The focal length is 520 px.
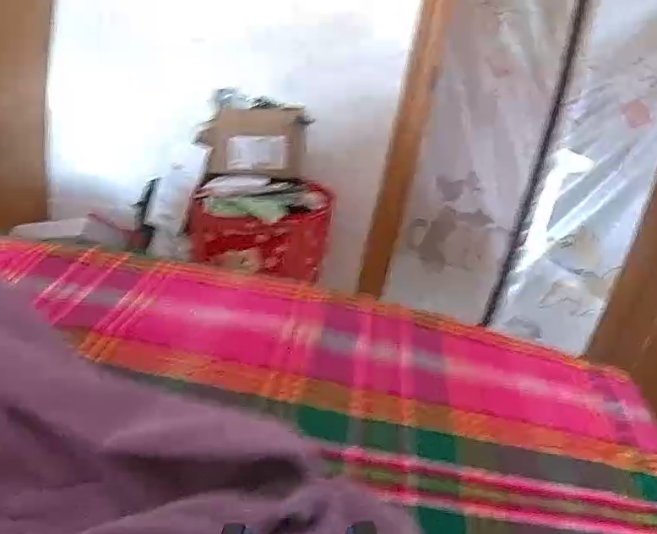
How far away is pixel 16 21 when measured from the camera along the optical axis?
1.047 m

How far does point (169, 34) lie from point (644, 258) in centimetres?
148.8

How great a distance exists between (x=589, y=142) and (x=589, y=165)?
0.075 m

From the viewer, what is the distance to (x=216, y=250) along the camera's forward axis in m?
1.132

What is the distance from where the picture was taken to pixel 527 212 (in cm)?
157.6

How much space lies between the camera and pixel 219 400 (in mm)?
332

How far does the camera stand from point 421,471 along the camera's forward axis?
309mm

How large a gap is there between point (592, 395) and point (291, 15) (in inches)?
43.32

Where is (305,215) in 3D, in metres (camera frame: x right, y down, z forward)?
(-0.049, -0.115, 1.132)

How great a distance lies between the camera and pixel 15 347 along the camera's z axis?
8.36 inches

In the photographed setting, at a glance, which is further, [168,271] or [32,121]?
[32,121]

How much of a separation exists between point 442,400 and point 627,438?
18.5cm

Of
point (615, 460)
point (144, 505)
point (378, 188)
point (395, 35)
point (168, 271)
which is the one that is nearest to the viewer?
point (144, 505)

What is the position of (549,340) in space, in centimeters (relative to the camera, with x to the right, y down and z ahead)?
(79.2, 22.6, 173.0)

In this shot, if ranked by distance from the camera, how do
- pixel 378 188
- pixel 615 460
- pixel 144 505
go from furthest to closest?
pixel 378 188 > pixel 615 460 > pixel 144 505

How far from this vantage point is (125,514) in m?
0.184

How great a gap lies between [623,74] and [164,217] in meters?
1.415

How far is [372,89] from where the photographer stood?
1233mm

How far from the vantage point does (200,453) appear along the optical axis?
179 millimetres

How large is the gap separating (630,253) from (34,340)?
5.737ft

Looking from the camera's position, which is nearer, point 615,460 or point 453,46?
point 615,460

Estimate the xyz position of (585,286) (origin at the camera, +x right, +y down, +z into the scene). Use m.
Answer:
(0.881, 0.021, 1.636)
